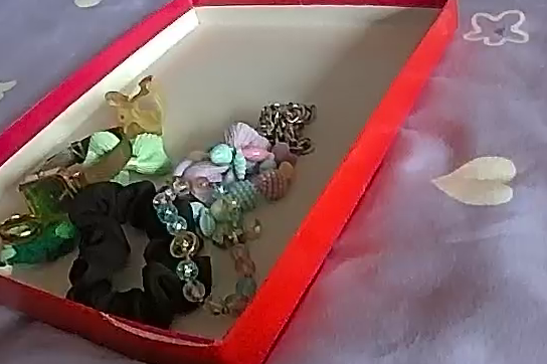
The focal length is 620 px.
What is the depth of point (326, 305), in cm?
21.3
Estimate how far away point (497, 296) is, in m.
0.19
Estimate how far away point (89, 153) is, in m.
0.30
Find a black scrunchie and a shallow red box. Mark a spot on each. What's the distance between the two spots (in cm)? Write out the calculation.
Black scrunchie: pixel (99, 208), depth ≈ 26.9 cm
Shallow red box: pixel (350, 49), depth ≈ 37.5 cm
Gap across the image ≈ 16.0 cm
Depth gap = 37.5 - 26.9 = 10.6 cm
Distance = √(gap across the image² + depth gap²) = √(16.0² + 10.6²) = 19.2 cm
